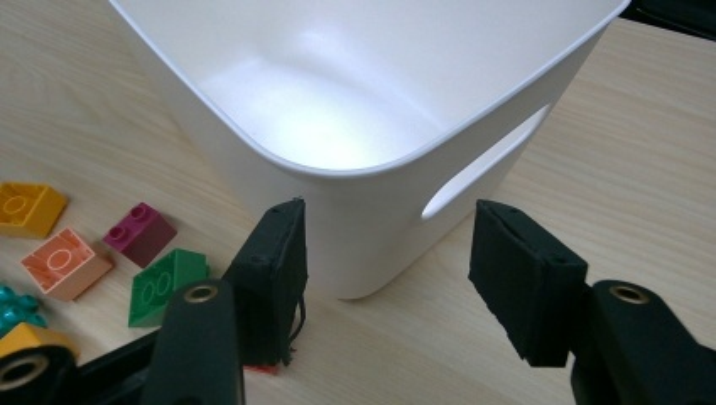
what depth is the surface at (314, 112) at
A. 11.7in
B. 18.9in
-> A. 11.7in
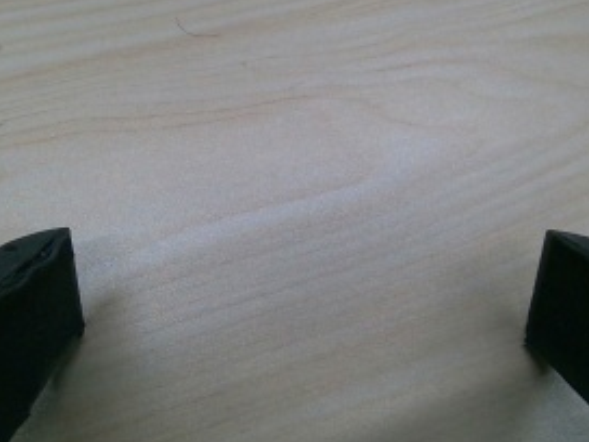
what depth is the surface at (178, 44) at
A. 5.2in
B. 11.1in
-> A. 5.2in
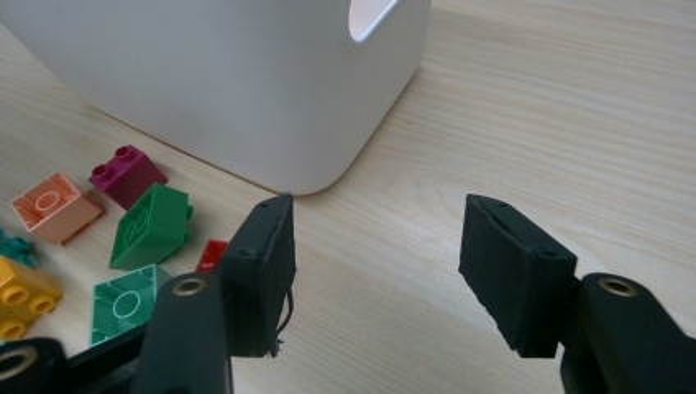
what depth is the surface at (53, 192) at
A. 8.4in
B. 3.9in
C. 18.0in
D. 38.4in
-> A. 8.4in
